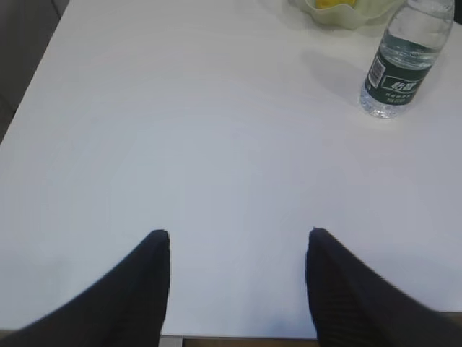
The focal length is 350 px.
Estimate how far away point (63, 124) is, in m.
0.43
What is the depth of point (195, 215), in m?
0.36
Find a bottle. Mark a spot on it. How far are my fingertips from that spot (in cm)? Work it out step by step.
Where the fingertips would meet: pixel (237, 255), depth ≈ 12.0 cm
Bottle: pixel (417, 30), depth ≈ 34.4 cm
Ahead = object depth - fingertip depth = 34.4 - 12.0 = 22.4 cm
Right of the fingertips ≈ 17.6 cm
Down from the fingertips ≈ -15.7 cm
Straight-line distance = √(ahead² + right² + down²) = √(22.4² + 17.6² + (-15.7)²) = 32.5 cm
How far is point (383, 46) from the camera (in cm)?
37.8
